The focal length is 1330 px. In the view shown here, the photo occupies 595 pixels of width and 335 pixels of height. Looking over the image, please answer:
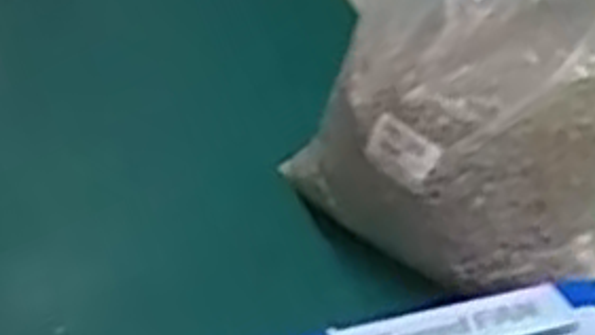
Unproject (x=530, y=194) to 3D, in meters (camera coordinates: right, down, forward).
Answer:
(0.103, 0.012, 0.599)

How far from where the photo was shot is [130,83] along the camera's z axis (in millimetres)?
1196

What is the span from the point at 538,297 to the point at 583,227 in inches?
2.65

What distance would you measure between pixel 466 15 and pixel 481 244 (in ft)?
0.34

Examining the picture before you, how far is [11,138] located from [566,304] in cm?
46.0

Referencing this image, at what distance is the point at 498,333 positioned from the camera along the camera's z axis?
54.4 centimetres

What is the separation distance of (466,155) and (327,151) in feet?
0.28

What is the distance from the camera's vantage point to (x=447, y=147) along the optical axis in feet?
1.95

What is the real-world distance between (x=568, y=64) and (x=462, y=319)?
4.88 inches

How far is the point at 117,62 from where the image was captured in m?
1.18

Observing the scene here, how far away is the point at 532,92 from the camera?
1.966 ft

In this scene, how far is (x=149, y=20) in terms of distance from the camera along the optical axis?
112.0cm

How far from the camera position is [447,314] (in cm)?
55.3

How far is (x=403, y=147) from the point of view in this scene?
602mm

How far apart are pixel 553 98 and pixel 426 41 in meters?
0.06

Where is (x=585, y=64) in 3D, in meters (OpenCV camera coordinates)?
(0.125, -0.045, 0.588)

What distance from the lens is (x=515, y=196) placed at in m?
0.60

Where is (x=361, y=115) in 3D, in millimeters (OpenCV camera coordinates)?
(29, -24, 625)
